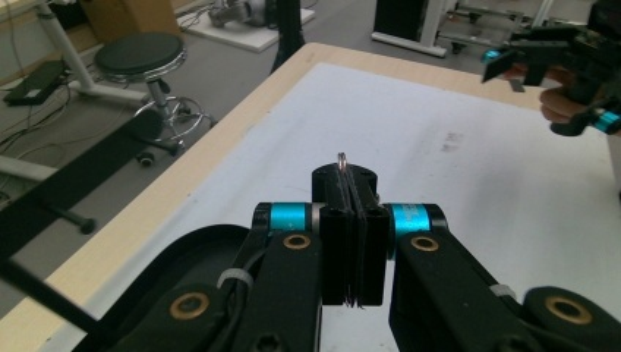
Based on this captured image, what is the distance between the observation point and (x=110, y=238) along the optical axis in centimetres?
39.4

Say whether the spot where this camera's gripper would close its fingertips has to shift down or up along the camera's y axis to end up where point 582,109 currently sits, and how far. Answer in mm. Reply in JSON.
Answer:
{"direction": "up", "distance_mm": 71}

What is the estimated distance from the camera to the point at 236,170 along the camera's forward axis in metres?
0.447

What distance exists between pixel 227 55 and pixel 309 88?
1.700m

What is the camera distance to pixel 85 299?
335mm

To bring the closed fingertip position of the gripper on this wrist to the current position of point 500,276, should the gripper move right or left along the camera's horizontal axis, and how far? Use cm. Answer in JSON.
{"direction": "right", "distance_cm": 19.1}

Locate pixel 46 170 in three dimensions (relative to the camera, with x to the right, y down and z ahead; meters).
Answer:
(-1.078, -0.016, 1.288)

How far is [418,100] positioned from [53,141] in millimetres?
1712

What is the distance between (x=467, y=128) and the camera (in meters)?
0.501

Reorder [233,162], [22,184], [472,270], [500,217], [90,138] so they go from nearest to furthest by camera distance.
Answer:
[472,270], [500,217], [233,162], [22,184], [90,138]

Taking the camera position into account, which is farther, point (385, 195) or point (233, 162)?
point (233, 162)

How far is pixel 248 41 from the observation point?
2.084 metres

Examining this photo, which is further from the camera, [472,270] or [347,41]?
[347,41]

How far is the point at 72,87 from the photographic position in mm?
1758

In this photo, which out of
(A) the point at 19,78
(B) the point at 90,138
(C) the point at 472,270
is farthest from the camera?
(A) the point at 19,78

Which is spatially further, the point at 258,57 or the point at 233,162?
the point at 258,57

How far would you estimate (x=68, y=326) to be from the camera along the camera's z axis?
0.308 meters

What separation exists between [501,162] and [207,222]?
41.1cm

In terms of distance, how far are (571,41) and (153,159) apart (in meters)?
1.430

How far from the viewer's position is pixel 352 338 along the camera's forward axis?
29.5cm

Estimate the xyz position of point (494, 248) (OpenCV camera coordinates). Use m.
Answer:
(0.209, 0.083, 0.356)

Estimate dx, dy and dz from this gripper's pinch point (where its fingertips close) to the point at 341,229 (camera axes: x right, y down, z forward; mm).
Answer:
(-2, 7, -31)

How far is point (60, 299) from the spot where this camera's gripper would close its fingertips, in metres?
0.226

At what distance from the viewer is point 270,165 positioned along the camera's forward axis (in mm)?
454

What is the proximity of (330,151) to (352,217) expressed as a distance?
390 mm

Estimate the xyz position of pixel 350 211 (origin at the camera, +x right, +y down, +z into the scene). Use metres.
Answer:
(0.011, 0.010, 0.085)

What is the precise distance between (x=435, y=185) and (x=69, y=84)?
2132 mm
